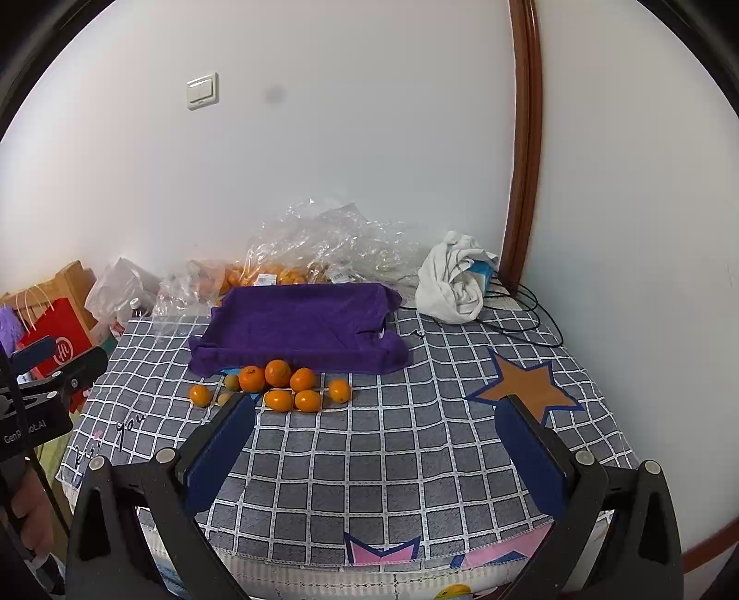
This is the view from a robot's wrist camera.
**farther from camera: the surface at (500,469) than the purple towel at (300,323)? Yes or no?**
No.

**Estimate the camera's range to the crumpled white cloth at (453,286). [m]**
Around 0.541 m.

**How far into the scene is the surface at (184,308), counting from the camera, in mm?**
Around 537 mm.

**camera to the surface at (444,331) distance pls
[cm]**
Around 51.8 cm.

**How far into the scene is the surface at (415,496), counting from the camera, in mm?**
Around 269 mm.

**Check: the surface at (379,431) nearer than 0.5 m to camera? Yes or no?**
Yes.

